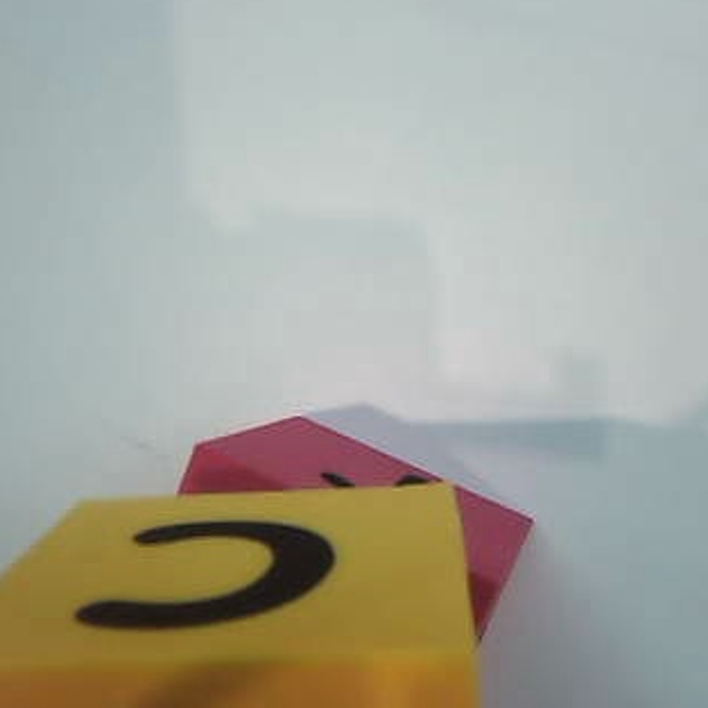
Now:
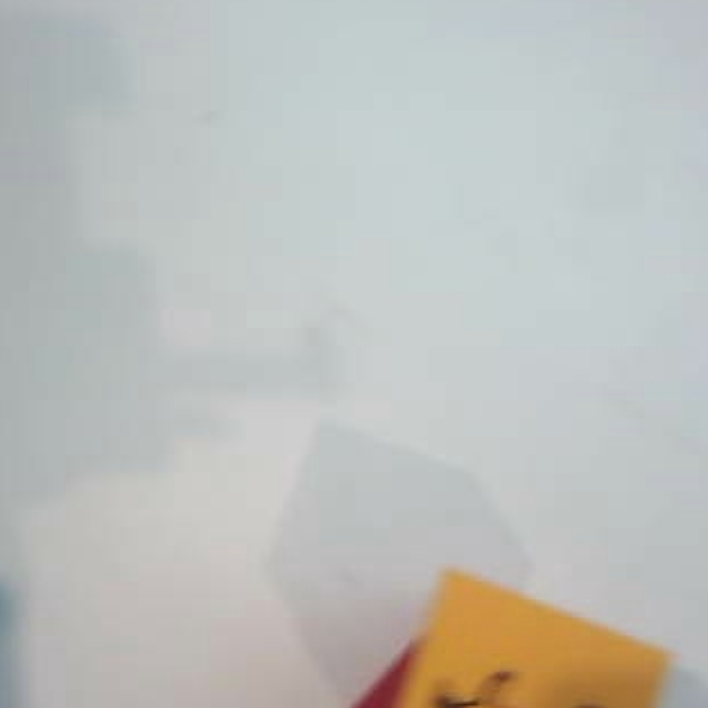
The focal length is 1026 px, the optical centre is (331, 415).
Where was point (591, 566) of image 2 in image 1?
[487, 317]
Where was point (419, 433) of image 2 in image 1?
[185, 196]
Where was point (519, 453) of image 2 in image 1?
[333, 177]
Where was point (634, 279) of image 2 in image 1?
out of view
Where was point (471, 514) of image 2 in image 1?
[293, 295]
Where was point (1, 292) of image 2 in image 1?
out of view
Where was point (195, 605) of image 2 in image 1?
out of view
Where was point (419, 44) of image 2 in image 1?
out of view
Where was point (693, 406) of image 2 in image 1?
out of view
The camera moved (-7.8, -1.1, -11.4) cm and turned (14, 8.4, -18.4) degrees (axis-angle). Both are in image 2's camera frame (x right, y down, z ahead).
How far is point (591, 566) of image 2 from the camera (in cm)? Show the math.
In image 1: (487, 317)
Lens distortion: small
Corrected for the turn = (487, 317) rotated by (-14, -8.4, 18.4) degrees = (321, 595)
Disparity in x = 321 - 591 = -270 px
Pixels from centre = 321 - 331 = -10 px
Depth = (focal length × move right - pixels from centre × move ahead) / disparity = (1026 × (-7.8) - (-10) × (-11.4)) / (-270) = (-8002.8 - 114) / (-270) = -8116.8 / (-270) = 30.1 cm
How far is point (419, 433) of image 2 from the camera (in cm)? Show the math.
In image 1: (185, 196)
Lens distortion: small
Corrected for the turn = (185, 196) rotated by (-14, -8.4, 18.4) degrees = (73, 385)
Disparity in x = 73 - 419 = -346 px
Pixels from centre = 73 - 331 = -258 px
Depth = (focal length × move right - pixels from centre × move ahead) / disparity = (1026 × (-7.8) - (-258) × (-11.4)) / (-346) = (-8002.8 - 2941.2) / (-346) = -10944 / (-346) = 31.6 cm
